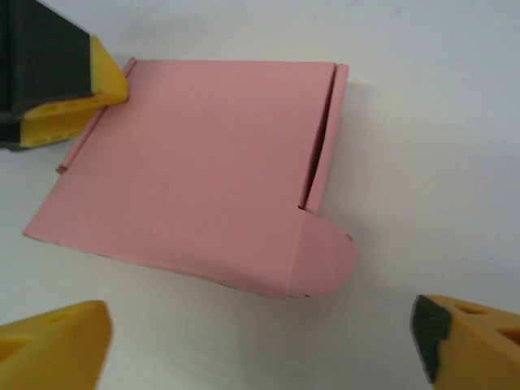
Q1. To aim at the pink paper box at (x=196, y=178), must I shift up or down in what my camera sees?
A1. up

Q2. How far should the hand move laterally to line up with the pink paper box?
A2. left by 1.3 inches

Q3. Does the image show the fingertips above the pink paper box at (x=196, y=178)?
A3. no

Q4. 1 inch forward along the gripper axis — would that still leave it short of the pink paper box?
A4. yes

